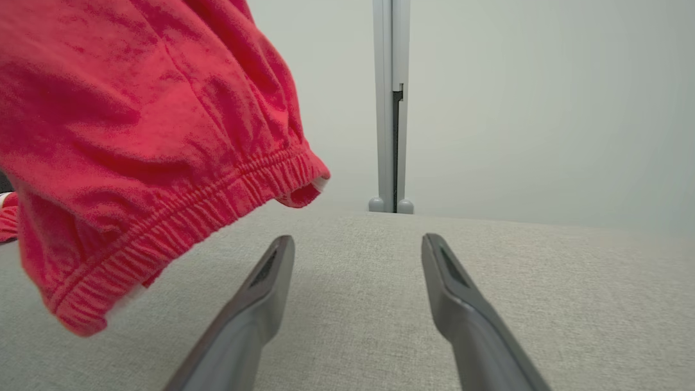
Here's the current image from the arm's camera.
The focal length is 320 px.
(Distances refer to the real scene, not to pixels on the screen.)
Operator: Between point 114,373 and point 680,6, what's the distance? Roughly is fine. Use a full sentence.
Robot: Point 680,6 lies at a distance from point 114,373 of about 90 centimeters.
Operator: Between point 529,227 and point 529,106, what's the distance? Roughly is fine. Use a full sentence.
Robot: Point 529,106 lies at a distance from point 529,227 of about 35 centimeters.
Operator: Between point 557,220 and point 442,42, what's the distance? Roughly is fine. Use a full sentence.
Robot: Point 442,42 lies at a distance from point 557,220 of about 46 centimeters.
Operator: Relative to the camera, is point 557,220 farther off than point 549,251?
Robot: Yes.
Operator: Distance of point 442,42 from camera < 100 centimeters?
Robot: Yes.
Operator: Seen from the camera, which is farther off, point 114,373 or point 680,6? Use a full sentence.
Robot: Of point 114,373 and point 680,6, the more remote from the camera is point 680,6.
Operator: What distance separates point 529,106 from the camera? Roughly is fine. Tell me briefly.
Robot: Along the camera's viewing axis, point 529,106 is 63 centimeters out.
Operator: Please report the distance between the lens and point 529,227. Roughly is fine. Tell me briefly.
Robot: Point 529,227 is at a depth of 40 centimeters.
